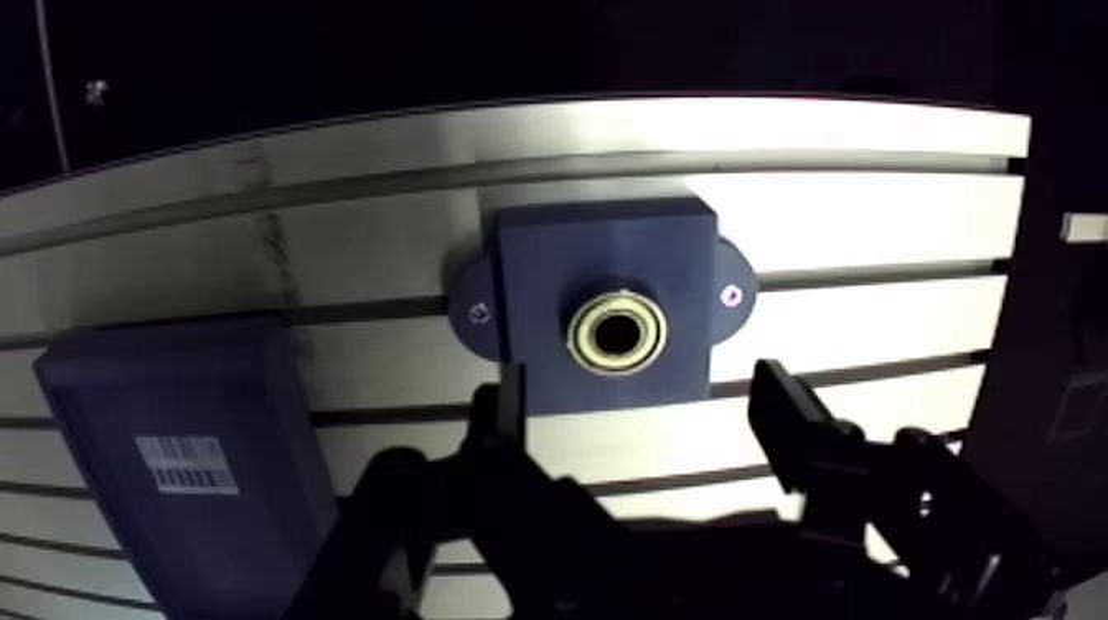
I'm about to grab the metal bearing. How wide is it in cm?
=> 3.5 cm
Quick one: the white label or the metal bearing, which is farther out from the camera?
=> the white label
If you measured straight from the white label @ [187, 462] to the metal bearing @ [617, 324] with a ruler, what would you get in cm?
=> 21.4 cm
